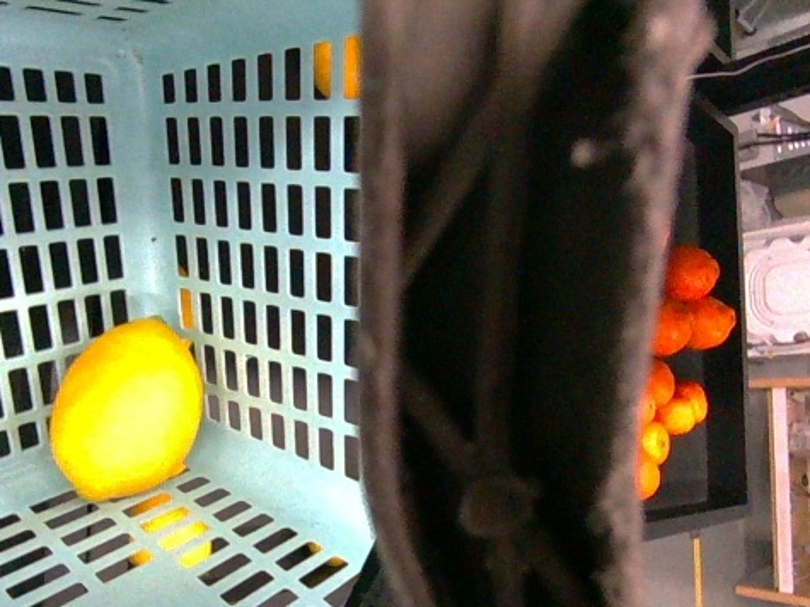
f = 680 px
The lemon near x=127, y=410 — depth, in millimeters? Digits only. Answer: 289
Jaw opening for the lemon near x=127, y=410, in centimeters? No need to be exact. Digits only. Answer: 7
